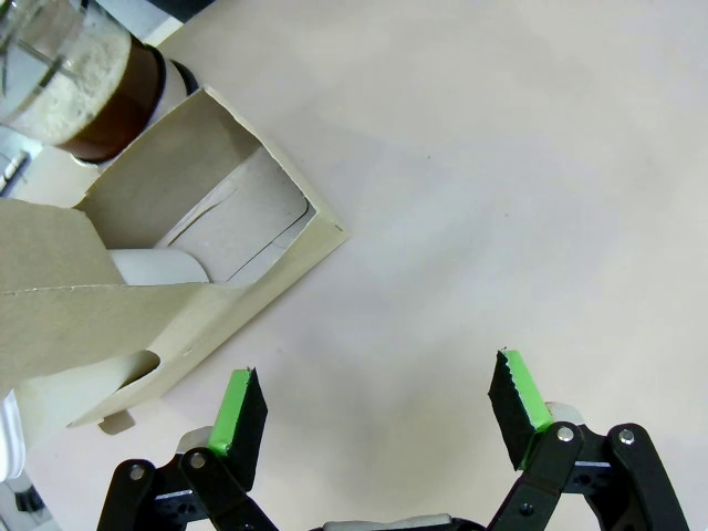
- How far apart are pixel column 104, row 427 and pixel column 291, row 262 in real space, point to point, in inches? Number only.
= 8.7
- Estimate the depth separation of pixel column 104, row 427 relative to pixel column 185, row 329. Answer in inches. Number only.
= 3.4
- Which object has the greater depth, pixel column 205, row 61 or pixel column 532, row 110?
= pixel column 205, row 61
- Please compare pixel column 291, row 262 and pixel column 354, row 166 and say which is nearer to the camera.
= pixel column 291, row 262
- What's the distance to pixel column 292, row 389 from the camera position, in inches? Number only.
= 9.5
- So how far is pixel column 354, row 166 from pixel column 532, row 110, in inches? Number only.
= 4.8
